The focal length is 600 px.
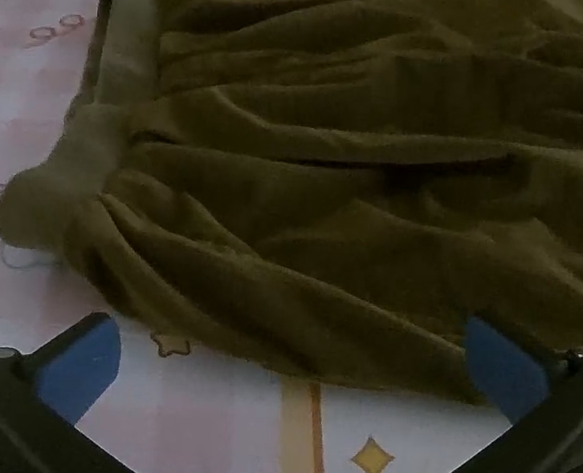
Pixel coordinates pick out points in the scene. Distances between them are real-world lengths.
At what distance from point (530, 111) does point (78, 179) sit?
0.772ft

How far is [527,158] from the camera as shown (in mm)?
251

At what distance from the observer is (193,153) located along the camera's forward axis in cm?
24.0

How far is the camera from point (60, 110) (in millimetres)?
300

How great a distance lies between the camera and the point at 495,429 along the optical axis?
0.198m

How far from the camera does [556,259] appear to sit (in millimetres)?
241

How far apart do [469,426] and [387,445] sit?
31 millimetres

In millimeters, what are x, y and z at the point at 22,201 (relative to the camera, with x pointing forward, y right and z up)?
(197, -95, 11)

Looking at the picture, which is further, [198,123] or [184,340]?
[198,123]

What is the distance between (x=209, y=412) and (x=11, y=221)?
9.5cm

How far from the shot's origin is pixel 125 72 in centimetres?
28.7

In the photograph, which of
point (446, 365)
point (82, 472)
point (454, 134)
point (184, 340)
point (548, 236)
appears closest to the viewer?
point (82, 472)

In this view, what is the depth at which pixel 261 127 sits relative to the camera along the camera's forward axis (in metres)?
0.252

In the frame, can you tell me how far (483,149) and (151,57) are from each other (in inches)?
6.90

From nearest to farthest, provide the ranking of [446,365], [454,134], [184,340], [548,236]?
1. [446,365]
2. [184,340]
3. [548,236]
4. [454,134]

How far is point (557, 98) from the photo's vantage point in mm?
310

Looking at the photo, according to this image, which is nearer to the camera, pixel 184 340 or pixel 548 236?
pixel 184 340

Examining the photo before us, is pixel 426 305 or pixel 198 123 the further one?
pixel 198 123

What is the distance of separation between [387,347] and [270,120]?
12.5 centimetres

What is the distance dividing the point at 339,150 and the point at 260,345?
97 millimetres

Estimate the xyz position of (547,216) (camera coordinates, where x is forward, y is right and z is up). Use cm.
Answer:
(24.9, 11.4, 0.7)

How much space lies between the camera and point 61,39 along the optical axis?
0.350m

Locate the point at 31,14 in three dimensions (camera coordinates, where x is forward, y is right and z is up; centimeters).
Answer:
(37.3, -18.5, 15.4)
